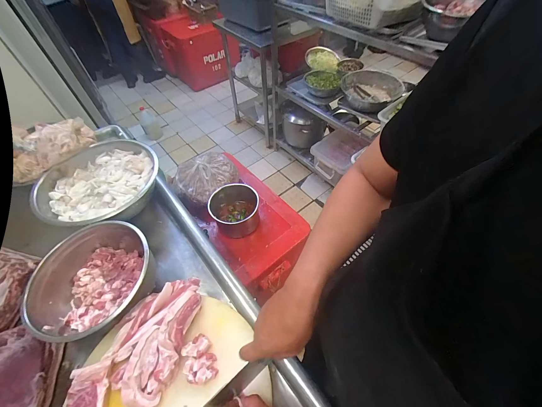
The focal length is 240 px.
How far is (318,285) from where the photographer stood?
1.186ft

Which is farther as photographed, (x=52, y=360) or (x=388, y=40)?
(x=388, y=40)

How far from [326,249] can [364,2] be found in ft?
3.288

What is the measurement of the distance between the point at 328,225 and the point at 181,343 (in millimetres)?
365

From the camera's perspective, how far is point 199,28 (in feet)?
7.324

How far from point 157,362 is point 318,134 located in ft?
5.205

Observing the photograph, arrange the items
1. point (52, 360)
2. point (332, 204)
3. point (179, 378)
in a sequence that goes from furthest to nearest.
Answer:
point (52, 360) > point (179, 378) > point (332, 204)

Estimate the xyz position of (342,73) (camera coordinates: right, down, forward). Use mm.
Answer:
(435, -791, 1477)

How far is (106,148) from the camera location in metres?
0.770

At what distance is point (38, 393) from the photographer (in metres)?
0.466

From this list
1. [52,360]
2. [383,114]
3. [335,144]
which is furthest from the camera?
[335,144]

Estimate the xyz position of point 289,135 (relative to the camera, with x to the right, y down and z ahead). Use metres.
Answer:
(0.138, -0.505, 1.806)

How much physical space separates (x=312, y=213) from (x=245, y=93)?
1.653 metres

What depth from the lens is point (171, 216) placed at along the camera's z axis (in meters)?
0.740

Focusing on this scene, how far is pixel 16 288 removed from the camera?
22.72 inches

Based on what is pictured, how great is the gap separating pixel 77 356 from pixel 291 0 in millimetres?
1620

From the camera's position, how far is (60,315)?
0.535 metres

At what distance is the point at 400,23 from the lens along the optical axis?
100.7cm

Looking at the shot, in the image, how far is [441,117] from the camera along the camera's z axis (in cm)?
23.6

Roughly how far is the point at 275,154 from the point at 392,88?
37.11 inches

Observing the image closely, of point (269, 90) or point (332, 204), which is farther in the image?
point (269, 90)

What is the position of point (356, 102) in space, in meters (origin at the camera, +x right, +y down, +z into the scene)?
(0.477, -0.559, 1.341)
